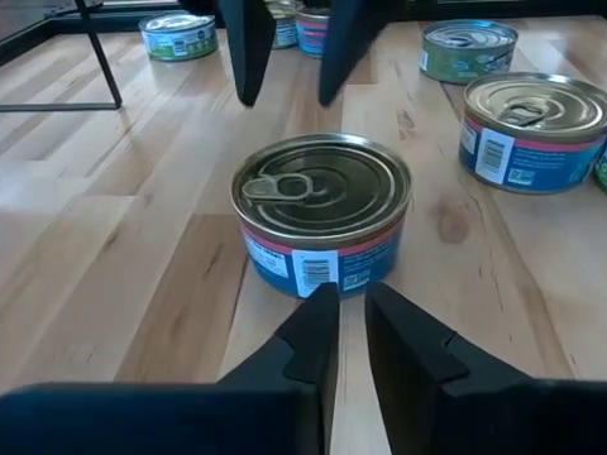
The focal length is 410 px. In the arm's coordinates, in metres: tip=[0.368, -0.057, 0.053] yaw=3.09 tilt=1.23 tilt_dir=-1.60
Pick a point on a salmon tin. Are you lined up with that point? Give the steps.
Salmon tin: pixel (309, 23)
Going straight down, the gripper lands at: (356, 420)
Offset right in the picture ≈ -0.023 m
Offset up in the picture ≈ 0.393 m
Picture right, in the arm's axes = (cos(yaw), sin(yaw)) = (cos(3.09), sin(3.09)) = (-0.999, 0.052)
Picture up, in the arm's axes = (-sin(yaw), cos(yaw)) = (-0.052, -0.999)
Move = offset right × picture right + offset up × picture up = -0.023 × (-0.999, 0.052) + 0.393 × (-0.052, -0.999) = (0.003, -0.394) m
Goal = tip + move = (0.368, -0.057) + (0.003, -0.394) = (0.371, -0.451) m
Distance to move = √(0.003² + (-0.394)²) = 0.394 m
Lined up (within 0.02 m)? 0.394 ≥ 0.02, so no
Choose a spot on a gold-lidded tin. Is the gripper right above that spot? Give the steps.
Gold-lidded tin: pixel (539, 120)
Going straight down, the gripper lands at: (356, 420)
Offset right in the picture ≈ 0.115 m
Offset up in the picture ≈ 0.150 m
Picture right, in the arm's axes = (cos(yaw), sin(yaw)) = (cos(3.09), sin(3.09)) = (-0.999, 0.052)
Picture up, in the arm's axes = (-sin(yaw), cos(yaw)) = (-0.052, -0.999)
Move = offset right × picture right + offset up × picture up = 0.115 × (-0.999, 0.052) + 0.150 × (-0.052, -0.999) = (-0.123, -0.144) m
Goal = tip + move = (0.368, -0.057) + (-0.123, -0.144) = (0.245, -0.201) m
Distance to move = √((-0.123)² + (-0.144)²) = 0.189 m
Lined up (within 0.02 m)? 0.189 ≥ 0.02, so no
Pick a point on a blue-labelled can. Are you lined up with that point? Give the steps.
Blue-labelled can: pixel (323, 185)
Going straight down, the gripper lands at: (356, 420)
Offset right in the picture ≈ -0.010 m
Offset up in the picture ≈ 0.091 m
Picture right, in the arm's axes = (cos(yaw), sin(yaw)) = (cos(3.09), sin(3.09)) = (-0.999, 0.052)
Picture up, in the arm's axes = (-sin(yaw), cos(yaw)) = (-0.052, -0.999)
Move = offset right × picture right + offset up × picture up = -0.010 × (-0.999, 0.052) + 0.091 × (-0.052, -0.999) = (0.005, -0.091) m
Goal = tip + move = (0.368, -0.057) + (0.005, -0.091) = (0.373, -0.148) m
Distance to move = √(0.005² + (-0.091)²) = 0.091 m
Lined up (within 0.02 m)? 0.091 ≥ 0.02, so no
